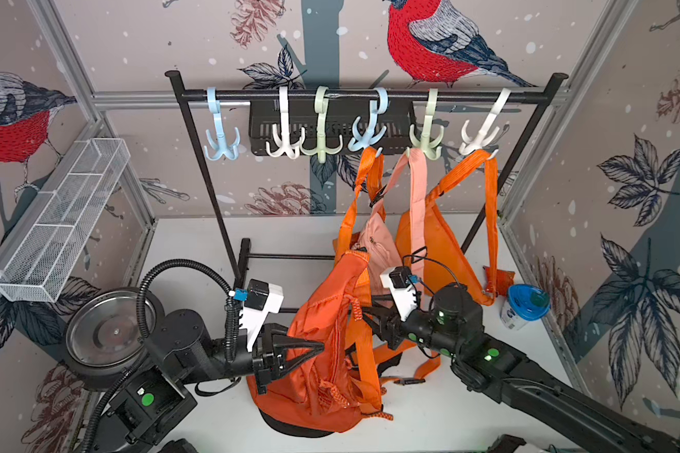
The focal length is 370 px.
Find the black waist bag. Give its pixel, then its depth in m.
(293, 429), 0.799 m
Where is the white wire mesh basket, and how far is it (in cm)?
(60, 215), 79.8 cm
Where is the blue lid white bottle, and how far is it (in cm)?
(526, 302), 91.2 cm
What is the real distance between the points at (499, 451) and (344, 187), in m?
0.79
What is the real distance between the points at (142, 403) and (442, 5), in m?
0.96
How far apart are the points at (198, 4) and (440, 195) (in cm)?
67.0
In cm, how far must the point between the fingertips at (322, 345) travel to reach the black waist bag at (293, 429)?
35.1
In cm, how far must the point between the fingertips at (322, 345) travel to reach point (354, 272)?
11.7
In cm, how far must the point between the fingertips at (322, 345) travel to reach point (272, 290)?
12.1
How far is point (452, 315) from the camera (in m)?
0.57
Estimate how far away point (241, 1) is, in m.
0.82
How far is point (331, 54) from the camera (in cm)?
90.3
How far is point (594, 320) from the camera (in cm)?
87.6
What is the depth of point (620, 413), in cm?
81.0
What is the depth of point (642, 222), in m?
0.72
